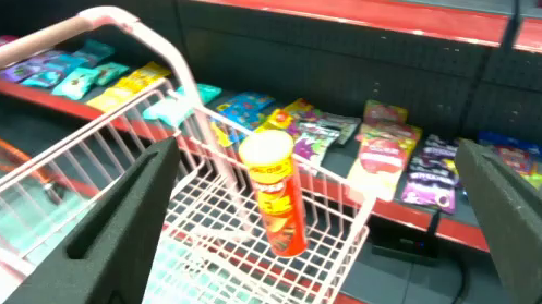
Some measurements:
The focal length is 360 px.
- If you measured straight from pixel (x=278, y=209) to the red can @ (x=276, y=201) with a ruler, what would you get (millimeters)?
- 18 millimeters
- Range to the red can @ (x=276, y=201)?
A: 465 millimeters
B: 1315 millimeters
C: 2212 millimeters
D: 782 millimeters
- A
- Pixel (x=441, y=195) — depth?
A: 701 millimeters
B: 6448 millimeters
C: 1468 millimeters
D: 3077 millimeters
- A
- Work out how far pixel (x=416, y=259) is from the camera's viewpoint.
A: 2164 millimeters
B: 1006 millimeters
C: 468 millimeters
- B
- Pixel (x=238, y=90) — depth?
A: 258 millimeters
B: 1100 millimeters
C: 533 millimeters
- B
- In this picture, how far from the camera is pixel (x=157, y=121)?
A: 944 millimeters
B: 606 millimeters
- A
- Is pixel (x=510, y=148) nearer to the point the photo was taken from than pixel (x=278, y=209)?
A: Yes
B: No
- B
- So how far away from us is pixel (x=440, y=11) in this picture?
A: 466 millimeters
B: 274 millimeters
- A
